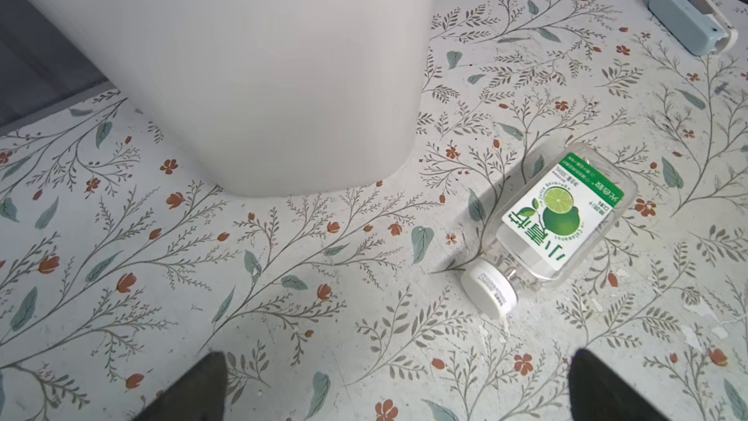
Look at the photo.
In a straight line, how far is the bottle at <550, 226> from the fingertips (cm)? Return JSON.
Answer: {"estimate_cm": 20.7}
